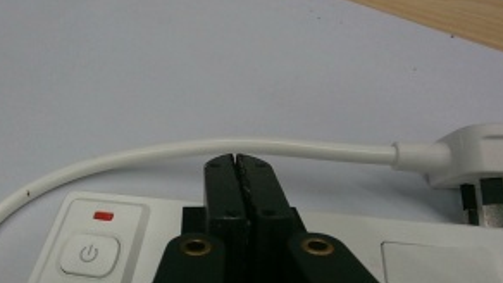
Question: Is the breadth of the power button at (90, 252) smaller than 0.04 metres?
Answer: yes

